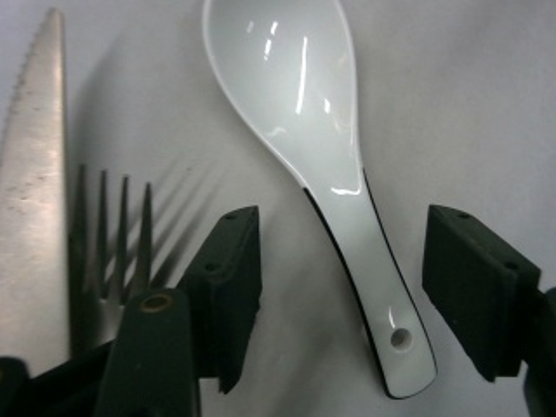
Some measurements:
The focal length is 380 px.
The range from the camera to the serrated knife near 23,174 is 10.3 centimeters.
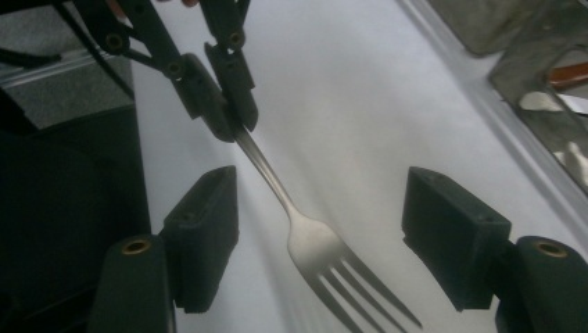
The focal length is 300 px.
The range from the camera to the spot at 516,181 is 19.5 centimeters.
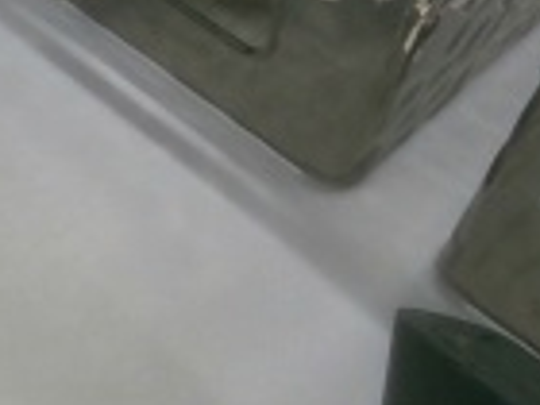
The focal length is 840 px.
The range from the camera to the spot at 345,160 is 25.7 centimeters.
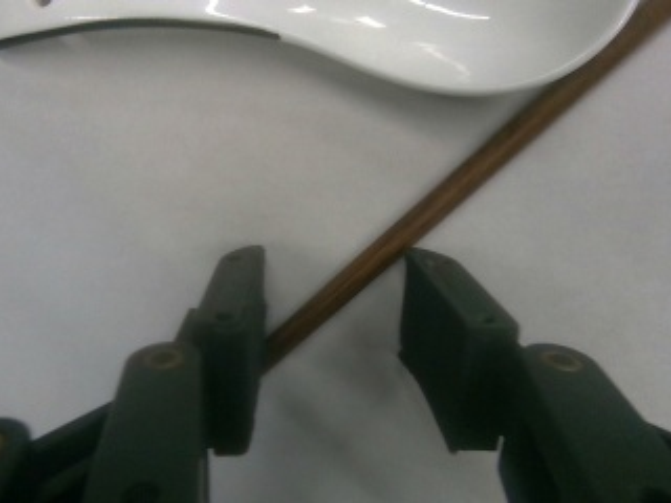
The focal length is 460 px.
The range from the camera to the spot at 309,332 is 11.0 centimeters.
